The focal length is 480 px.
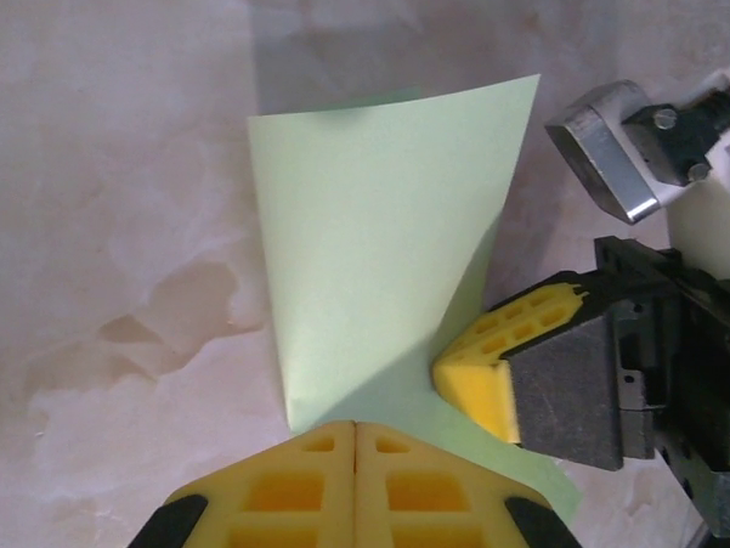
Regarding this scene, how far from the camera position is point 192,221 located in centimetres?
13.9

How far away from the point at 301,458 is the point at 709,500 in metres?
0.133

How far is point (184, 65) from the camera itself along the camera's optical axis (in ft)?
0.453

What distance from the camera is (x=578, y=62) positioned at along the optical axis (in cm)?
26.4

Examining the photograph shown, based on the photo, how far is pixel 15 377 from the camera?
0.372 feet

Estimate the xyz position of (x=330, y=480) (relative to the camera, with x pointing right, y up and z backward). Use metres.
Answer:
(-0.005, -0.030, -0.070)

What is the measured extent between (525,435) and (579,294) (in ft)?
0.175

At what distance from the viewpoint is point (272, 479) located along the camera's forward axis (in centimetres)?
7.2

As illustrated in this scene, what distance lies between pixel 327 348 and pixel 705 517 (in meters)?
0.126

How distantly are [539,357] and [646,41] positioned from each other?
10.55 inches

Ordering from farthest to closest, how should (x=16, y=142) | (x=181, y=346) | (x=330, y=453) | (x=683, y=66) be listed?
1. (x=683, y=66)
2. (x=181, y=346)
3. (x=16, y=142)
4. (x=330, y=453)

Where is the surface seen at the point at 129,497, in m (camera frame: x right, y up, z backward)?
(-0.065, -0.061, -0.128)

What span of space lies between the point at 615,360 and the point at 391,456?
0.111 metres

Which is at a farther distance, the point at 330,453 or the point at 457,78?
the point at 457,78

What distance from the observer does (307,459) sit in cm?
7.5

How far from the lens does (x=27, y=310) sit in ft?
0.377

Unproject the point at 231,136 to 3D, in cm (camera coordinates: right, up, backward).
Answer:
(-4.1, 4.2, -14.6)

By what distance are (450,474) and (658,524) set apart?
0.333 metres

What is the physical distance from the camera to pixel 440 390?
0.191 m

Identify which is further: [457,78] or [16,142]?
[457,78]

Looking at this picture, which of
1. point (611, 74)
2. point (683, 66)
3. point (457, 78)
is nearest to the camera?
point (457, 78)

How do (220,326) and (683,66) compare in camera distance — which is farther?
(683,66)

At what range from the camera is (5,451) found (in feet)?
0.368
